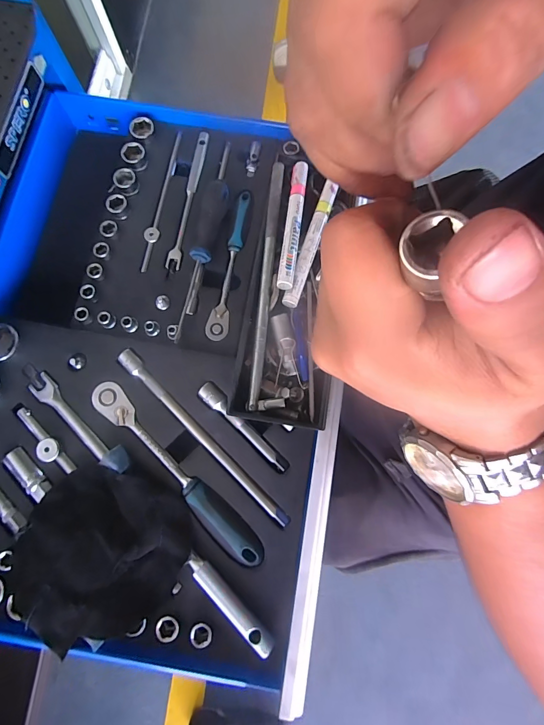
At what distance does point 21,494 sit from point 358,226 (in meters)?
0.408

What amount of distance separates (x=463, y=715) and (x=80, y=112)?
1850mm

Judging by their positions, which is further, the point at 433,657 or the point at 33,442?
the point at 433,657

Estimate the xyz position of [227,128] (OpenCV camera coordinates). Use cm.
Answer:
(-5.6, -29.4, 43.6)

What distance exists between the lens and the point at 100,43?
1335 mm

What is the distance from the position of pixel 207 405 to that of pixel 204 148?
12.53 inches

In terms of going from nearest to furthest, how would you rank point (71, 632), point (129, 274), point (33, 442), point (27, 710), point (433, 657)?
point (71, 632) < point (33, 442) < point (129, 274) < point (27, 710) < point (433, 657)

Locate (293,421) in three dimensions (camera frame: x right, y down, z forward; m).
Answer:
(0.021, 0.056, 0.329)

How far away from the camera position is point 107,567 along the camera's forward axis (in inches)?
12.62

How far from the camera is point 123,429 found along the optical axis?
36.2 centimetres

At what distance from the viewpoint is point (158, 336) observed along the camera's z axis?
0.385 m

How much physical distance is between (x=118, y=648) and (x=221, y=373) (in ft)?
0.856

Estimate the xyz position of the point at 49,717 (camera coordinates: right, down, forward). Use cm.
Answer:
(-63.6, 101.7, 99.2)

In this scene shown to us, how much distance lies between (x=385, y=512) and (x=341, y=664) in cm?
114.6

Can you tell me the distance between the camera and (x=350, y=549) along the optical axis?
0.375 m

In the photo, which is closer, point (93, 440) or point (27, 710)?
point (93, 440)

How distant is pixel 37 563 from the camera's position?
0.320 m

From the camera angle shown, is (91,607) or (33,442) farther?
(33,442)

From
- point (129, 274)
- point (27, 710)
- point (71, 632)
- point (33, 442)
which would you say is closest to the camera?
point (71, 632)

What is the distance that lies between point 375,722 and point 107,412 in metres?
1.380

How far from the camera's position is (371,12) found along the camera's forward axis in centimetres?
6.8

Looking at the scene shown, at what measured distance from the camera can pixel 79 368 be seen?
37.6 cm

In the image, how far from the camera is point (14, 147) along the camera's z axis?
378 mm
